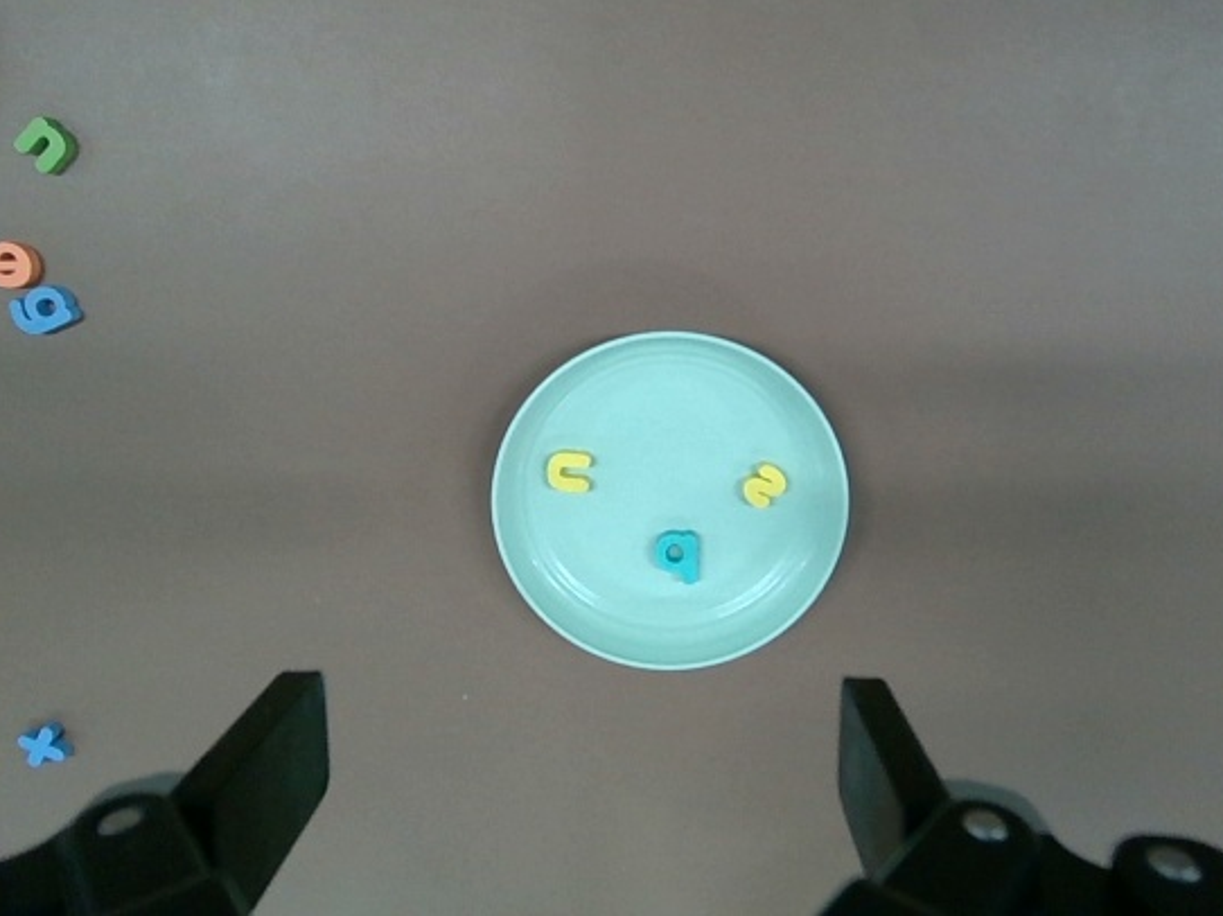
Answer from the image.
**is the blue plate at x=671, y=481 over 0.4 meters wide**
no

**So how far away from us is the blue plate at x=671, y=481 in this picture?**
Approximately 0.505 meters.

